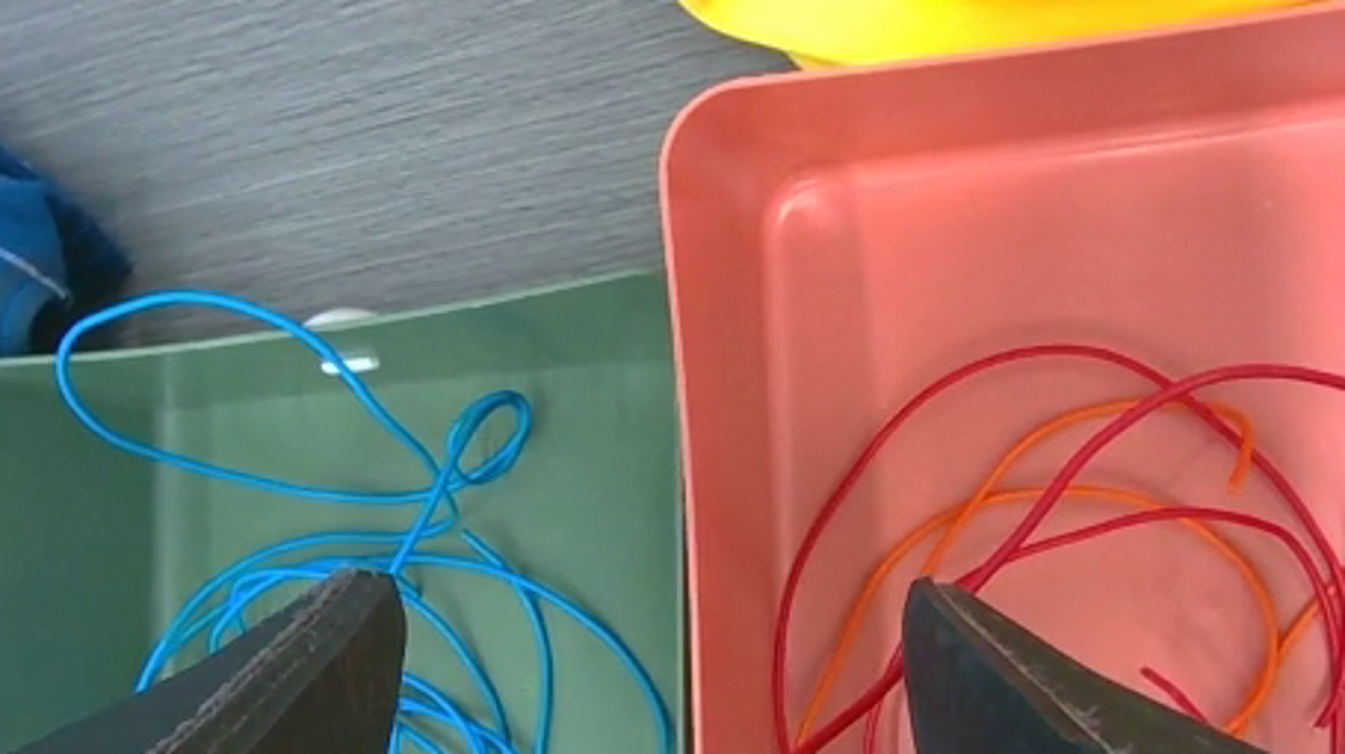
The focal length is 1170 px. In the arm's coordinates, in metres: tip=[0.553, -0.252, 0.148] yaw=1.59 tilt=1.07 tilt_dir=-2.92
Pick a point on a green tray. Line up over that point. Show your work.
Green tray: pixel (99, 536)
Going straight down, the gripper lands at: (827, 620)
Gap right in the picture ≈ -0.197 m
Gap up in the picture ≈ 0.023 m
Picture right, in the arm's axes = (cos(yaw), sin(yaw)) = (cos(1.59), sin(1.59)) = (-0.019, 1.000)
Picture up, in the arm's axes = (-sin(yaw), cos(yaw)) = (-1.000, -0.019)
Move = gap right * picture right + gap up * picture up = -0.197 * (-0.019, 1.000) + 0.023 * (-1.000, -0.019) = (-0.019, -0.197) m
Goal = tip + move = (0.553, -0.252) + (-0.019, -0.197) = (0.534, -0.449) m
Length of the move = sqrt((-0.019)^2 + (-0.197)^2) = 0.198 m
Lined up already (within 0.02 m)? 0.198 >= 0.02, so no
